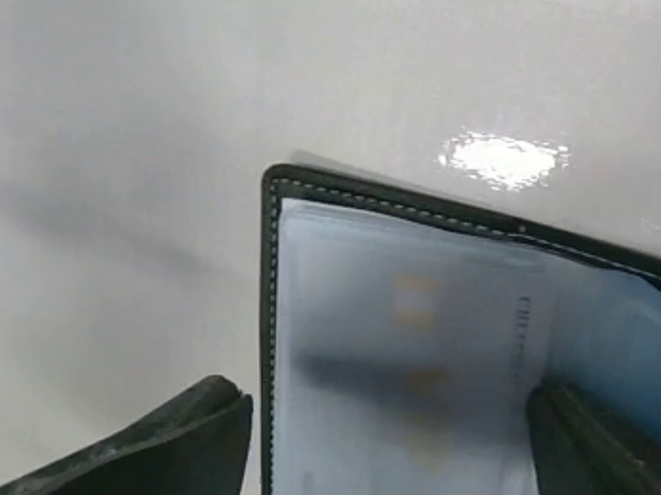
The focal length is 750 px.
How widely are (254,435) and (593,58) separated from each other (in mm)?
131

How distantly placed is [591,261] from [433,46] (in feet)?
0.162

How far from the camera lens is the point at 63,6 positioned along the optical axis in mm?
192

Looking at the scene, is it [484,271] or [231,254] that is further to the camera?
[231,254]

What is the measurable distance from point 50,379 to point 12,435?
44 mm

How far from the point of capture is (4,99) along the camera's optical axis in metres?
0.218

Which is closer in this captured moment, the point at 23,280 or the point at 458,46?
the point at 458,46

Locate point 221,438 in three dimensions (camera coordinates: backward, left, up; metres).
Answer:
(-0.128, 0.018, -0.033)

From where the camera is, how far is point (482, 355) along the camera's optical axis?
0.478 ft

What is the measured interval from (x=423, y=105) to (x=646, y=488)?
8.5 cm

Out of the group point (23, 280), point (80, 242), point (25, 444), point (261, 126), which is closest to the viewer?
point (261, 126)

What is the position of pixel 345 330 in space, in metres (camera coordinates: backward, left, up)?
(-0.165, -0.004, -0.019)

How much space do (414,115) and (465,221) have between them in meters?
0.023

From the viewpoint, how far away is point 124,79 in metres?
0.188

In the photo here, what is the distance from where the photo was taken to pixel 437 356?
0.499ft

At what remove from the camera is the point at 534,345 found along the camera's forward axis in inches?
5.45

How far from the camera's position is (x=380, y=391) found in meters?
0.163

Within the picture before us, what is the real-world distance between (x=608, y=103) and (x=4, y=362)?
0.223 meters

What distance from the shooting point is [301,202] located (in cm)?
16.5

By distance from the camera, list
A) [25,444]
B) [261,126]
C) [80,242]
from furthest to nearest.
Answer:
[25,444] → [80,242] → [261,126]

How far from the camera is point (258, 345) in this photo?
0.190 metres

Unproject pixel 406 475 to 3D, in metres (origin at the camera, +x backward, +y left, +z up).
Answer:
(-0.166, -0.018, -0.052)
